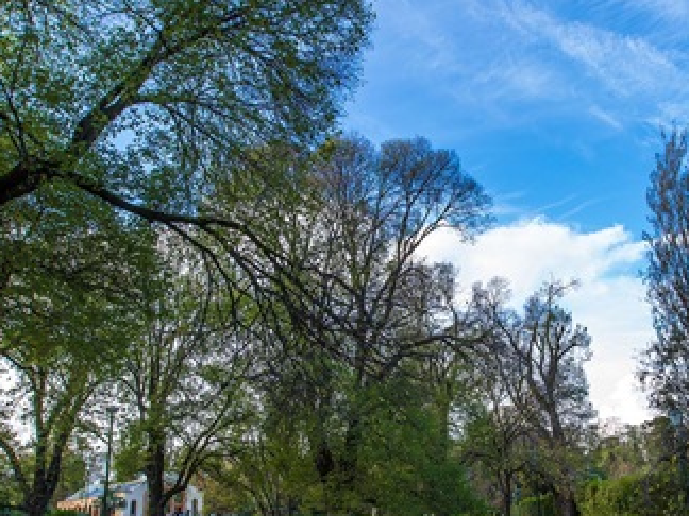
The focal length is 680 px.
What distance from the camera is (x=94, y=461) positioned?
1326 inches

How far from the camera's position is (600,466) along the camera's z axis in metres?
42.1

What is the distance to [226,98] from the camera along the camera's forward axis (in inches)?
443

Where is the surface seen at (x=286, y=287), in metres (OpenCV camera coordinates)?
(-0.83, 0.48, 10.32)

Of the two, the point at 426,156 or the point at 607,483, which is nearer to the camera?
the point at 426,156

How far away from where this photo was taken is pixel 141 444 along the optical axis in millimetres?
24791

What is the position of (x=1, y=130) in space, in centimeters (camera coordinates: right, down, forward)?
(-444, -161, 964)

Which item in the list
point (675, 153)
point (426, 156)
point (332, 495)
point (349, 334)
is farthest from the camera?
point (426, 156)

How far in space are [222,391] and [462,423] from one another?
9.29 meters

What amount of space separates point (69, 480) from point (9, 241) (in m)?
31.6

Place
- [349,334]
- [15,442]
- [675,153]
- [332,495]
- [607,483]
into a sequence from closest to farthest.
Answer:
1. [349,334]
2. [675,153]
3. [332,495]
4. [15,442]
5. [607,483]

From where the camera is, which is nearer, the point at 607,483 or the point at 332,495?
the point at 332,495

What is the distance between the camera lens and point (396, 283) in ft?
81.7

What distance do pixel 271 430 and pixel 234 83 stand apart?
7448 millimetres

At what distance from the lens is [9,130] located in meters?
9.30

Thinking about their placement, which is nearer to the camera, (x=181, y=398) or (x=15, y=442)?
(x=181, y=398)

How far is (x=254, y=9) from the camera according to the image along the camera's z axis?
11015 millimetres

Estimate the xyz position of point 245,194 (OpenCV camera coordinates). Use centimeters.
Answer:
(-161, -103, 1187)

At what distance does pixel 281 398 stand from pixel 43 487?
1090 inches

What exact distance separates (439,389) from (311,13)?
11.9 meters

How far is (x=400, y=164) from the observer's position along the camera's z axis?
26.0 m

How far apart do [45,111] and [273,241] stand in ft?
12.1

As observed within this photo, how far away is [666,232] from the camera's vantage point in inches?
678
